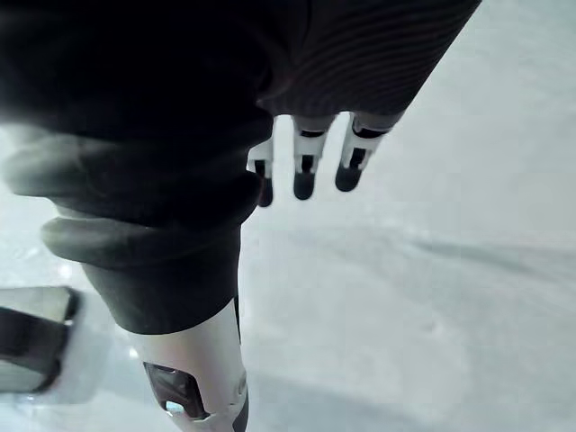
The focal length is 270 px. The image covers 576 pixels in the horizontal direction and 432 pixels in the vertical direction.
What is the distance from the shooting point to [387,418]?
17.8 cm

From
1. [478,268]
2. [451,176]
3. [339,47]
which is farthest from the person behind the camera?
[451,176]

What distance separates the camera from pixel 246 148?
6.0 centimetres

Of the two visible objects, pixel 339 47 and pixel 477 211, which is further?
pixel 477 211

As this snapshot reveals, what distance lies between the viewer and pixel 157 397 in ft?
0.31

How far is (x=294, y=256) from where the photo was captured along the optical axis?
239mm

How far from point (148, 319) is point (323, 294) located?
0.17 meters

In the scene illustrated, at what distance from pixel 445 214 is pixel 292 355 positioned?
18.2 cm

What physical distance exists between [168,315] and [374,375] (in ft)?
0.56

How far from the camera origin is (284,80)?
6.6 centimetres

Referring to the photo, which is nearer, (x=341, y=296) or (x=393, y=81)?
(x=393, y=81)

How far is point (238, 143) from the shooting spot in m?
0.06

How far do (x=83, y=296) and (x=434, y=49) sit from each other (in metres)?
0.29

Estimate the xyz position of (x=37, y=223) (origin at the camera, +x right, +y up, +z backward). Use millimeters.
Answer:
(-257, 3, -284)

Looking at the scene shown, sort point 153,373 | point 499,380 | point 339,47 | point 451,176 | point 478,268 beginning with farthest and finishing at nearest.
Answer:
point 451,176
point 478,268
point 499,380
point 153,373
point 339,47

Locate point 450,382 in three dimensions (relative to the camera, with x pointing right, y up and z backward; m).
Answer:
(0.114, -0.106, -0.185)

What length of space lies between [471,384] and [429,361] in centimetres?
2.8

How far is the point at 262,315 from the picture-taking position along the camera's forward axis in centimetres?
21.7

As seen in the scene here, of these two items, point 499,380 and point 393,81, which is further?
point 499,380

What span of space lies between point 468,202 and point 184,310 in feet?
0.89

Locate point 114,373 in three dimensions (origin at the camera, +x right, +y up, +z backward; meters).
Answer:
(-0.127, -0.111, -0.205)

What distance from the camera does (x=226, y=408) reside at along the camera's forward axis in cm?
10.6

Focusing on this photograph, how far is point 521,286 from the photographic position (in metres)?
0.21
